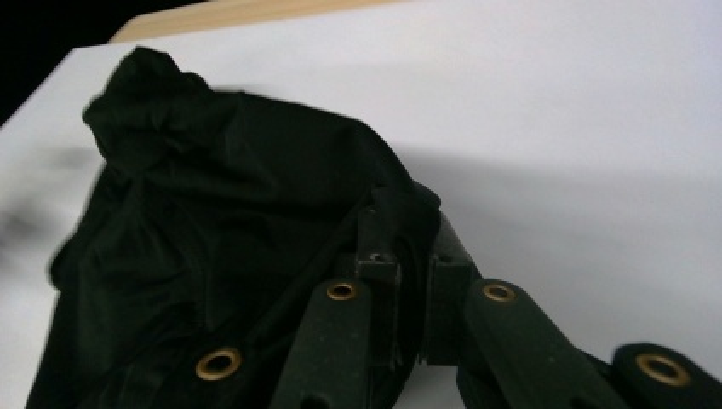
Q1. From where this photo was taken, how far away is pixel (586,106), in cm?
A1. 16.7 cm

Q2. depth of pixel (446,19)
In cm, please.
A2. 23.7 cm

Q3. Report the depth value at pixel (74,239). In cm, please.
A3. 26.7 cm

